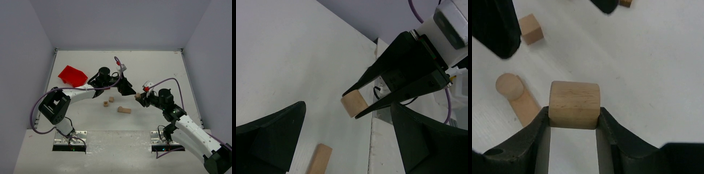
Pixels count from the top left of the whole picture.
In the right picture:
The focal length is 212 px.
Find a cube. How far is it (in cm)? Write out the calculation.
Pixel: (531, 29)
Opposite edges: (524, 17), (536, 41)
Apparent span = √((536 - 524)² + (41 - 17)²) = 27 px
True span ≈ 4.0 cm
Depth = focal length × true span / apparent span = 212 × 4.0 / 27 = 31.4 cm
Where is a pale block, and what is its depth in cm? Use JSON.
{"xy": [574, 103], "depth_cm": 12.5}
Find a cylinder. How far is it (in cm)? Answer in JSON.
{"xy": [509, 84], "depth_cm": 26.5}
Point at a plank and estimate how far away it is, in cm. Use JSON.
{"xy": [526, 107], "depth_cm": 28.3}
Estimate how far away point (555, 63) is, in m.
0.322
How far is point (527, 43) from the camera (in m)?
0.330
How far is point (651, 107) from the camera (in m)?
0.295
